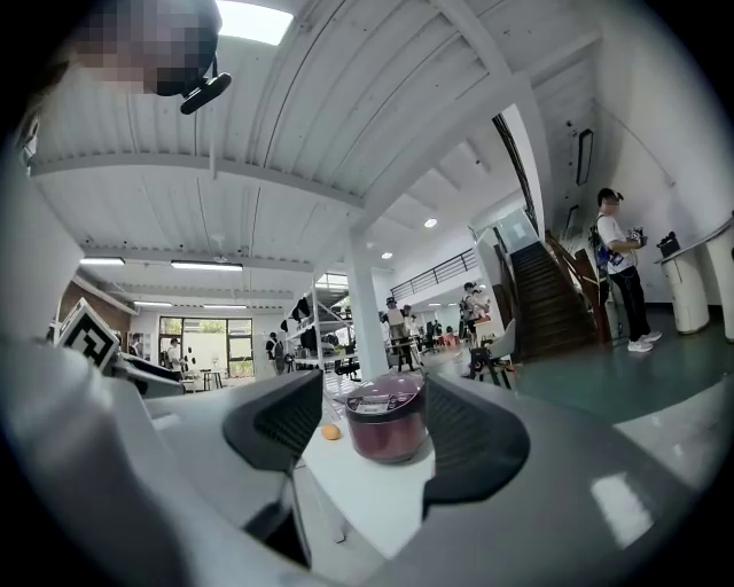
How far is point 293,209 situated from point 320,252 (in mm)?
1149

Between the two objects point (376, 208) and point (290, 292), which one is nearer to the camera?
point (376, 208)

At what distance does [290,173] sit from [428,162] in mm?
1386

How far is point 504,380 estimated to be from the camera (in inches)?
49.89

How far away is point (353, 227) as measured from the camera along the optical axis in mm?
2213

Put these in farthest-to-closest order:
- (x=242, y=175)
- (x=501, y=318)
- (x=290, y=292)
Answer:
(x=290, y=292) > (x=501, y=318) > (x=242, y=175)

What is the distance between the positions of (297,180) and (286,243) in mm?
1341

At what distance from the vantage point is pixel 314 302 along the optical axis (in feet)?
6.11

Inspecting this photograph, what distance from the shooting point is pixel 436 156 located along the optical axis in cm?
131.5

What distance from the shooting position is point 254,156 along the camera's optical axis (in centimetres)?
119.5

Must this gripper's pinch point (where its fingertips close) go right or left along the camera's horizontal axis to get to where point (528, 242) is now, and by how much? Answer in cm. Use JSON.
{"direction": "right", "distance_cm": 545.3}

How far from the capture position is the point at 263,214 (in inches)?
76.10

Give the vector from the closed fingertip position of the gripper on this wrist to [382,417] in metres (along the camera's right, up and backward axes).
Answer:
(0.033, -0.267, -0.261)

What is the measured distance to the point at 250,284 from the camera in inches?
150.15

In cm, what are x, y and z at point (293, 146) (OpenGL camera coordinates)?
(-72.2, 130.6, -122.9)

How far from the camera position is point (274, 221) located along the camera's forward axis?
83.35 inches

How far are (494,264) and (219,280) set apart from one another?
20.017 ft

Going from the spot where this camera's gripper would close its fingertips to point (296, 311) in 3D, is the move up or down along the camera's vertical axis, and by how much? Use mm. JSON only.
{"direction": "down", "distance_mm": 278}

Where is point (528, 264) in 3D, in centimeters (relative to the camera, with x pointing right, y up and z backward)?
(442.8, 69.3, -387.8)

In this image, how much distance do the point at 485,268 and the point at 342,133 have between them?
2.73m

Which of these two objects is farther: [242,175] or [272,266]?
[272,266]

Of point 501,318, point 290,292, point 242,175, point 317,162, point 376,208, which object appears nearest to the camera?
point 242,175

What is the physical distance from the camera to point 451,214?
6583mm

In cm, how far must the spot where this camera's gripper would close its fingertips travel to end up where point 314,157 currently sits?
194.5

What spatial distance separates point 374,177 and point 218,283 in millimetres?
4193

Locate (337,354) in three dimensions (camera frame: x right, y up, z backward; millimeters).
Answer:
(-461, -895, -2218)

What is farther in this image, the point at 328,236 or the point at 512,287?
the point at 512,287
